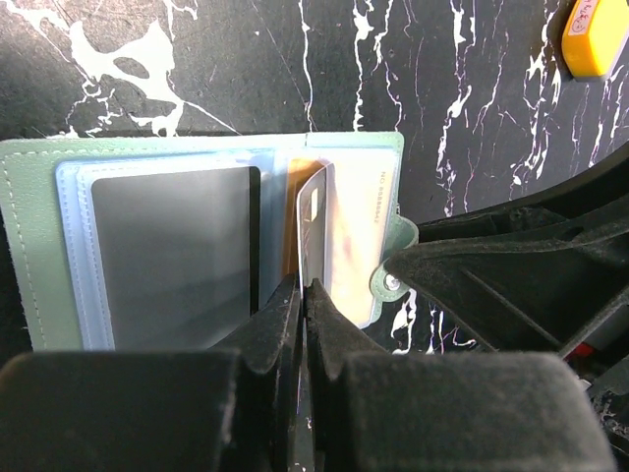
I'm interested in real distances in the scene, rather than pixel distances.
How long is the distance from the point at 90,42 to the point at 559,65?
0.945 feet

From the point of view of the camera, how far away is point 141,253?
0.128 meters

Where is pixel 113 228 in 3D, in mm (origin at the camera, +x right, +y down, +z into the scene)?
(-61, -3, 120)

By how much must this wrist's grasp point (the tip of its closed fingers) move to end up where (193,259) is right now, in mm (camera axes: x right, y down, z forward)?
(-40, -12, -9)

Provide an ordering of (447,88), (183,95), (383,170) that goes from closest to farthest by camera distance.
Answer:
(183,95), (383,170), (447,88)

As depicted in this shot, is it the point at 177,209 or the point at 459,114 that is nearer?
the point at 177,209

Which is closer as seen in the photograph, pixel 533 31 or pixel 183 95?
pixel 183 95

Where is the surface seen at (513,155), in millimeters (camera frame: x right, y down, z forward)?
(141, -57, 262)

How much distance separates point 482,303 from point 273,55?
5.09 inches

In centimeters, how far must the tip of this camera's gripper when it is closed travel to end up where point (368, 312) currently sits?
6.9

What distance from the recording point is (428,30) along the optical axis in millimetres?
179

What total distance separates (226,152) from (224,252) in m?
0.037

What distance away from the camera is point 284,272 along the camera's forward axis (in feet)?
0.549

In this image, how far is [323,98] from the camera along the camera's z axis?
156 mm

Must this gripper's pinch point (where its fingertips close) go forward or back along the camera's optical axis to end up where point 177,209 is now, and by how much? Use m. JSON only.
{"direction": "back", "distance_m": 0.019}

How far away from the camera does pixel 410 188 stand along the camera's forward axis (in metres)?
0.207

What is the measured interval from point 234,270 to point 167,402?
0.402ft

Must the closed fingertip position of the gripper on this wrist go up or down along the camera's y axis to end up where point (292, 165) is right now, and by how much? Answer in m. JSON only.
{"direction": "up", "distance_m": 0.048}

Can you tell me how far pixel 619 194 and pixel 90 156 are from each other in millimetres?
196

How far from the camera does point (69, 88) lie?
10.5 centimetres

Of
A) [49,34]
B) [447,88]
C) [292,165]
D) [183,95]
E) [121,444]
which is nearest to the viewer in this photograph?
[121,444]

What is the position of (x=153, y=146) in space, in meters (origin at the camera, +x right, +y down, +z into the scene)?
(-0.049, -0.030, 0.122)

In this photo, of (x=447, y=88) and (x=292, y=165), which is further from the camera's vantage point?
(x=447, y=88)

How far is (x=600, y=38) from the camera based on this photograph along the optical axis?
241 mm

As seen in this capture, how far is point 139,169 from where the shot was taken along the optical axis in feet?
0.392

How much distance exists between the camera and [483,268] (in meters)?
0.160

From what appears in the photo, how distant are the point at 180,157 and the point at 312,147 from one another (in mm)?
54
